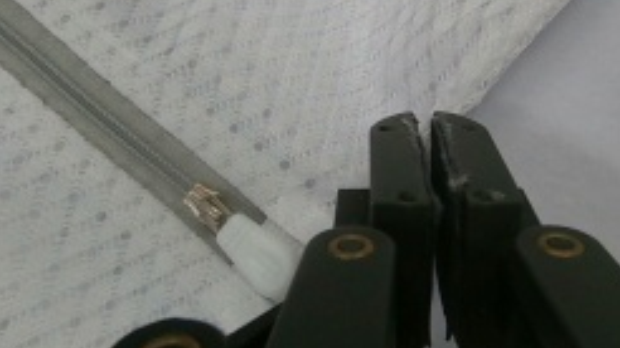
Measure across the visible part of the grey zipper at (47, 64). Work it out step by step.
Actual size ≈ 1.4 cm
Endpoints: (28, 88), (64, 45)
Size in pixels = √((64 - 28)² + (88 - 45)²) = 56 px
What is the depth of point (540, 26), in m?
0.126
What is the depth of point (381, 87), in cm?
11.6
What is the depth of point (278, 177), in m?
0.111
